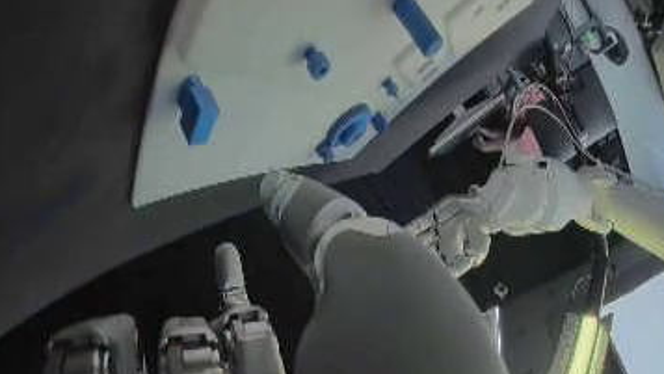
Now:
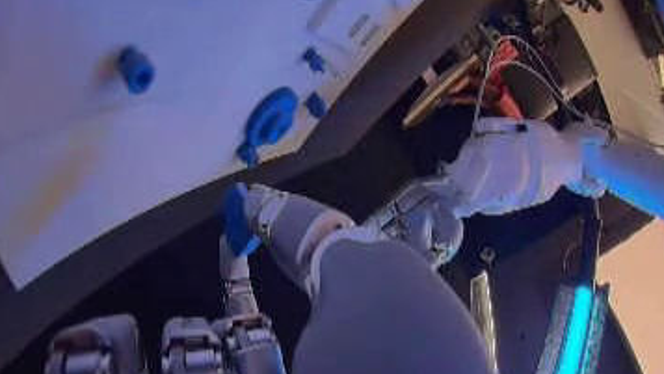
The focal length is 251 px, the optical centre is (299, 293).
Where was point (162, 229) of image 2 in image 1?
[240, 201]
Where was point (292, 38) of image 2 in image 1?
[383, 68]
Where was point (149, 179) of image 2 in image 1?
[259, 149]
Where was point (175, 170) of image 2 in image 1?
[276, 148]
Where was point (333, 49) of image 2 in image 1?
[405, 81]
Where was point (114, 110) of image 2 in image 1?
[274, 83]
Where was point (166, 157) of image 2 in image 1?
[277, 135]
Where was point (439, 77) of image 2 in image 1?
[467, 112]
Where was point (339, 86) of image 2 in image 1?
[396, 110]
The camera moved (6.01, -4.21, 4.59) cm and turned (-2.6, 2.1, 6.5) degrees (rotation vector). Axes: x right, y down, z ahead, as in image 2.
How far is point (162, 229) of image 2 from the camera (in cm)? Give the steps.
Match in image 1: (240, 201)
Lens distortion: too large to triangulate
Depth ≈ 26.7 cm
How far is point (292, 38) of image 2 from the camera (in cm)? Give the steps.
Match in image 1: (383, 68)
Lens distortion: too large to triangulate
Depth ≈ 15.4 cm
